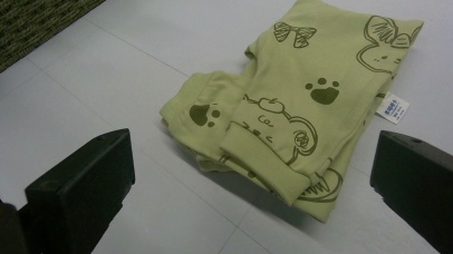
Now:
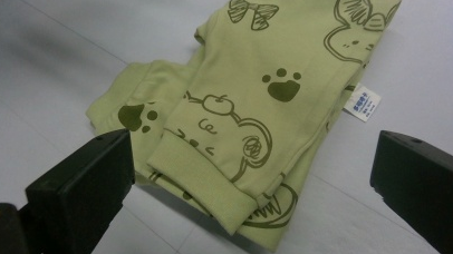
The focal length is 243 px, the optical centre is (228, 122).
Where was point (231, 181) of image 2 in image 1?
[287, 163]
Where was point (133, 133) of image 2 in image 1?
[200, 127]
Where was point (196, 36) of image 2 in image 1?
[247, 52]
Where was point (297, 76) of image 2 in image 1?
[335, 84]
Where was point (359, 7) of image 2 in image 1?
[386, 29]
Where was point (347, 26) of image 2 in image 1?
[376, 44]
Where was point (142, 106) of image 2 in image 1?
[208, 106]
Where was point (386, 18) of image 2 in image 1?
[411, 37]
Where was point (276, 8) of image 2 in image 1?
[314, 30]
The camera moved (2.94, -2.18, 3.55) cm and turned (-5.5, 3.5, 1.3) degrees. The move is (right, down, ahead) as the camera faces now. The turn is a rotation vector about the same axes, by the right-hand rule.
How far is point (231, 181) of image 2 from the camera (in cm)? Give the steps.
Same point in image 1: (287, 163)
Lens distortion: small
With the camera's turn undone = (287, 163) rotated by (5.5, -3.5, -1.3) degrees = (272, 138)
Shift in y = 138 − 181 = -43 px
Pixels from centre = 138 − 122 = 16 px
Depth = (focal length × move down − pixels from centre × move ahead) ÷ shift = (243 × (-2.18) − 16 × 3.55) ÷ (-43) = (-529.74 − 56.8) ÷ (-43) = -586.54 ÷ (-43) = 13.6 cm
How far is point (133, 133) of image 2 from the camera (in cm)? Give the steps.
Same point in image 1: (200, 127)
Lens distortion: small
With the camera's turn undone = (200, 127) rotated by (5.5, -3.5, -1.3) degrees = (185, 104)
Shift in x = 185 − 133 = 52 px
Pixels from centre = 185 − 228 = -43 px
Depth = (focal length × move right − pixels from centre × move ahead) ÷ shift = (243 × 2.94 − (-43) × 3.55) ÷ 52 = (714.42 − (-152.65)) ÷ 52 = 867.07 ÷ 52 = 16.7 cm
